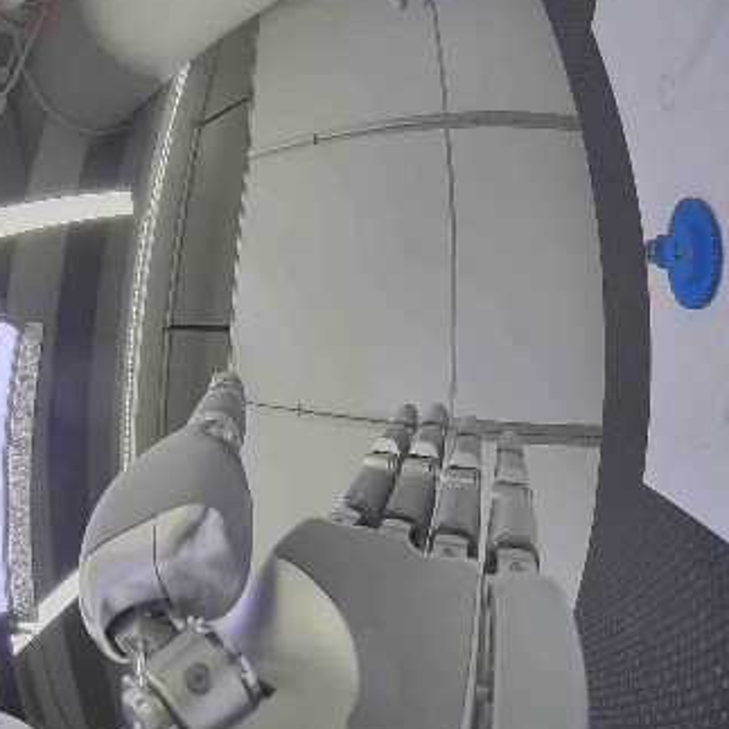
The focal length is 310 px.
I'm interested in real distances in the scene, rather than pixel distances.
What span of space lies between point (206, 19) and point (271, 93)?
1.697 ft

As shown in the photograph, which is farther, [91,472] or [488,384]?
[91,472]

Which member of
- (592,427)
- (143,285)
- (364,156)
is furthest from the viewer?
(143,285)

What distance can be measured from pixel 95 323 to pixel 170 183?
2.898 feet

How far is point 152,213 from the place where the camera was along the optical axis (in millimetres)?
1463

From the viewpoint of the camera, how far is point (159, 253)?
5.056 feet

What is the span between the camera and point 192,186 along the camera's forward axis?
1.706 meters

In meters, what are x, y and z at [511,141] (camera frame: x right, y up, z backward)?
(0.550, 0.631, -0.939)

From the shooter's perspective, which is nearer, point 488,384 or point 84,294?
point 488,384

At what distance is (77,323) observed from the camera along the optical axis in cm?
115.8

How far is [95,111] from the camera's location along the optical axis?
43.08 inches

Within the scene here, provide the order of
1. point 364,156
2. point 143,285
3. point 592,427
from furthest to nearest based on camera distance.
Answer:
point 143,285 > point 364,156 > point 592,427

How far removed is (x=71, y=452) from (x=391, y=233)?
1.761m

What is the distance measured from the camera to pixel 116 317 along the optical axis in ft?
3.945

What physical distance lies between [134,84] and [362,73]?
131.5 cm

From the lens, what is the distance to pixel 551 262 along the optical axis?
0.884 metres

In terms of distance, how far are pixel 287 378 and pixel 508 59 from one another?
1.344 metres

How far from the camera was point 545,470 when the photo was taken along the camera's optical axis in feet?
2.747

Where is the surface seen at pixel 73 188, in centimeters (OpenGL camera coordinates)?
(-165.6, 81.9, -112.9)

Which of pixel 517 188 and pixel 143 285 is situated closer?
pixel 517 188

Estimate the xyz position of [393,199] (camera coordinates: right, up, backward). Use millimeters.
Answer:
(113, 468, -1036)

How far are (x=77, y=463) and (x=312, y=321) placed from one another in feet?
4.617

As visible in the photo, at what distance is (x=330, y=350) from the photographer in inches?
42.07
